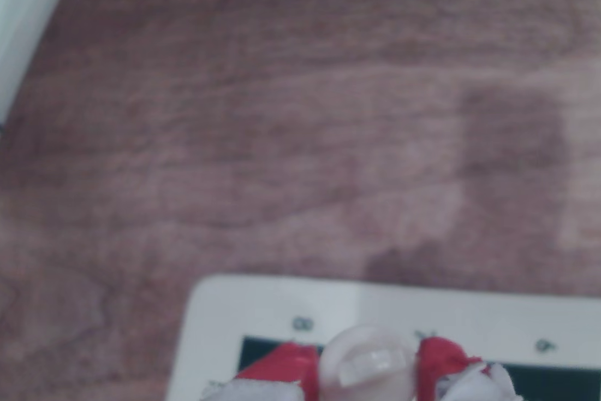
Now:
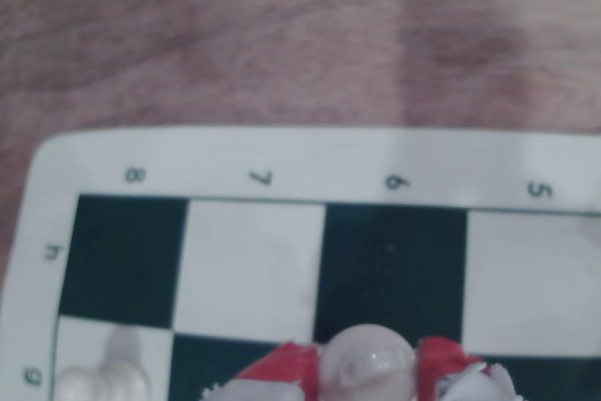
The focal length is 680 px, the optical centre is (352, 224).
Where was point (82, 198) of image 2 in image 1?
[247, 340]
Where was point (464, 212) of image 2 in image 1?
[600, 373]
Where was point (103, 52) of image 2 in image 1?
[261, 195]
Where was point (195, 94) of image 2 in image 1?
[359, 251]
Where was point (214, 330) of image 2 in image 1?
out of view
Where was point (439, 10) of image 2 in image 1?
[582, 182]
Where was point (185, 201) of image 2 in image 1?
hidden
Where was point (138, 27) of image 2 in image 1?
[297, 174]
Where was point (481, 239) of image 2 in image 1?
out of view
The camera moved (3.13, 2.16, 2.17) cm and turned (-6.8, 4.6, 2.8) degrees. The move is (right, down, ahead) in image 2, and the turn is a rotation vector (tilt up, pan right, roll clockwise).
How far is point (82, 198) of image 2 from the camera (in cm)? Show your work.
In image 1: (247, 340)
Lens distortion: too large to triangulate
Estimated depth ≈ 18.5 cm
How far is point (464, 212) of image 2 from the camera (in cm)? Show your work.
In image 1: (600, 373)
Lens distortion: too large to triangulate
Estimated depth ≈ 17.1 cm
